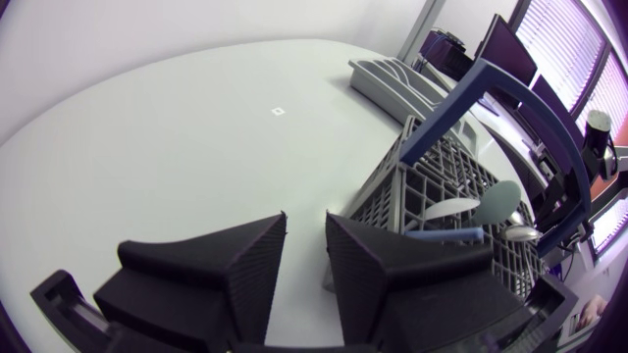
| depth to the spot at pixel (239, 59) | 421 millimeters |
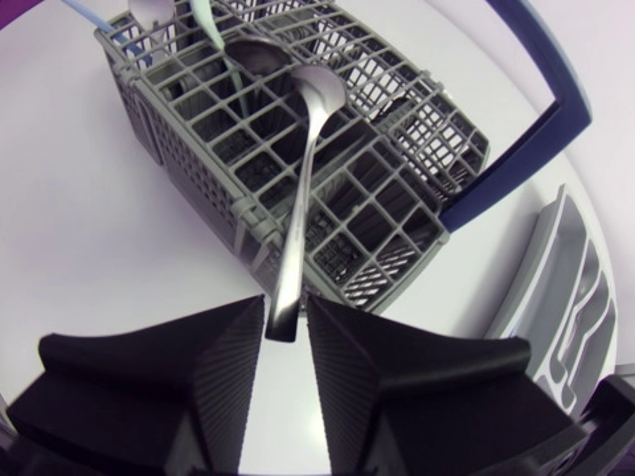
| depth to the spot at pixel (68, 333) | 163 millimeters |
